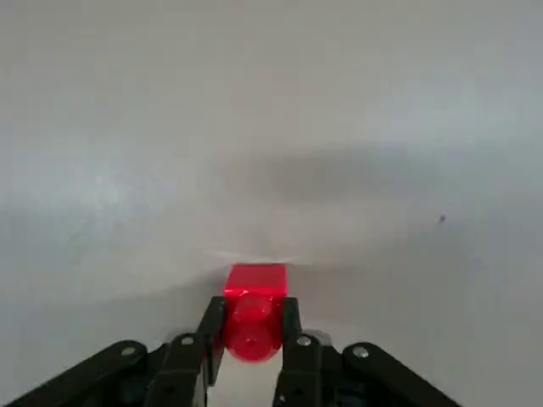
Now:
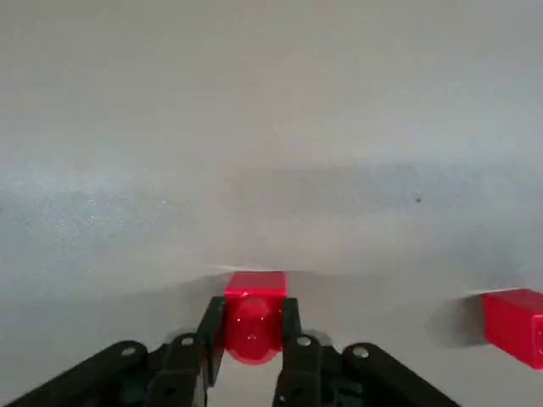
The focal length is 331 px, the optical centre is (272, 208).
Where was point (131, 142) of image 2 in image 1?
[347, 42]
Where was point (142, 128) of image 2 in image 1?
[358, 27]
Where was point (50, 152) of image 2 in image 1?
[268, 55]
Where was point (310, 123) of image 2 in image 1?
[522, 13]
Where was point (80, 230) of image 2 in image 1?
[300, 133]
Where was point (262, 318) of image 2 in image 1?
moved
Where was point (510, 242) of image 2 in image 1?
out of view
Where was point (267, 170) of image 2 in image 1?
[479, 64]
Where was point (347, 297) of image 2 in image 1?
out of view
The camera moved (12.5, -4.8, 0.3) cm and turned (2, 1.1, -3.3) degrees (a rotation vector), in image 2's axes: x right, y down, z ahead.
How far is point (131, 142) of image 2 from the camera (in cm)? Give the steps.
Same point in image 1: (347, 42)
Lens distortion: small
With the camera's turn undone = (347, 42) rotated by (-2, -1.1, 3.3) degrees = (348, 61)
Shift in x = 348 − 131 = 217 px
Pixels from centre = 348 − 272 = 76 px
Depth = (focal length × move right − pixels from centre × move ahead) / shift = (331 × 12.5 − 76 × 0.3) / 217 = (4137.5 − 22.8) / 217 = 4114.7 / 217 = 19.0 cm
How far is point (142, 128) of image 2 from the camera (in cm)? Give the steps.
Same point in image 1: (358, 27)
Lens distortion: small
With the camera's turn undone = (358, 27) rotated by (-2, -1.1, 3.3) degrees = (359, 47)
Shift in x = 359 − 142 = 217 px
Pixels from centre = 359 − 272 = 87 px
Depth = (focal length × move right − pixels from centre × move ahead) / shift = (331 × 12.5 − 87 × 0.3) / 217 = (4137.5 − 26.1) / 217 = 4111.4 / 217 = 18.9 cm
